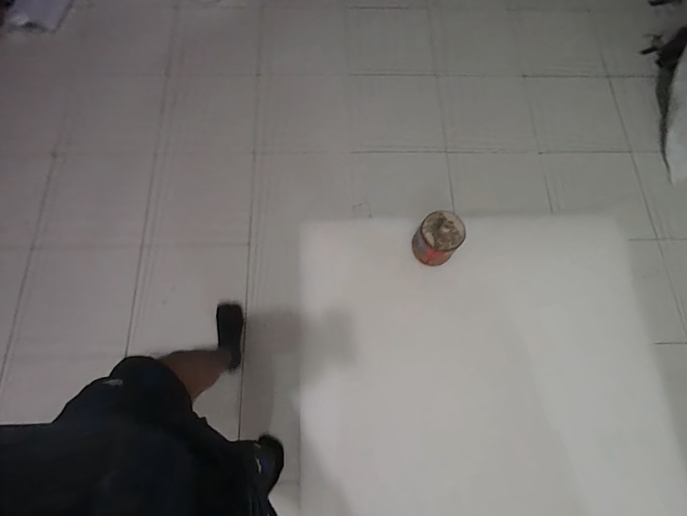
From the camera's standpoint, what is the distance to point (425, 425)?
1.206 m

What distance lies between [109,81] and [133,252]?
833 mm

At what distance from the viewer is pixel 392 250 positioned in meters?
1.581

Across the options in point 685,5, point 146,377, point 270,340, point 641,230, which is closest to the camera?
point 146,377

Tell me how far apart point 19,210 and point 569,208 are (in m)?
2.170

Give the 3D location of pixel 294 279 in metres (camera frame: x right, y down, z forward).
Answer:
(-0.180, 0.078, 1.356)

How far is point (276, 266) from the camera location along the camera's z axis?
4.497ft

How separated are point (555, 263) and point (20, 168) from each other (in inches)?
83.02

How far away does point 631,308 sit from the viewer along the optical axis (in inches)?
53.74

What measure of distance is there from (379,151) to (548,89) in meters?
0.802

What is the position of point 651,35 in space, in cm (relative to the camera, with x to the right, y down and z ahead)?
(143.6, -103.7, 171.5)

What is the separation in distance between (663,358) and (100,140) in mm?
2336

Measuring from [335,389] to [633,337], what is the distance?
3.573 feet

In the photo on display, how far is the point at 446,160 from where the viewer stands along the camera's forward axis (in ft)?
5.058

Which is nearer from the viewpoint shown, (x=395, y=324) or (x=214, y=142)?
(x=395, y=324)

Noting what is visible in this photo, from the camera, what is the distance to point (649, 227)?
145.0 cm

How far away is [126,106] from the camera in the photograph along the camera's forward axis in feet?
5.388

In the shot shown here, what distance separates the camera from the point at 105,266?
55.01 inches

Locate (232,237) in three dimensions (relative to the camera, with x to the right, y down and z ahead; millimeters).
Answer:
(-429, -80, 1426)

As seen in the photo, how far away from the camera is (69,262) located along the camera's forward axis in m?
1.376

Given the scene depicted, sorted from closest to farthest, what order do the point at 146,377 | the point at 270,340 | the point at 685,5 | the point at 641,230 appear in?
the point at 146,377 → the point at 270,340 → the point at 641,230 → the point at 685,5

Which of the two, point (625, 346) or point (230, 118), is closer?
point (625, 346)

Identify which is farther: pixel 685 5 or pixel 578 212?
pixel 685 5
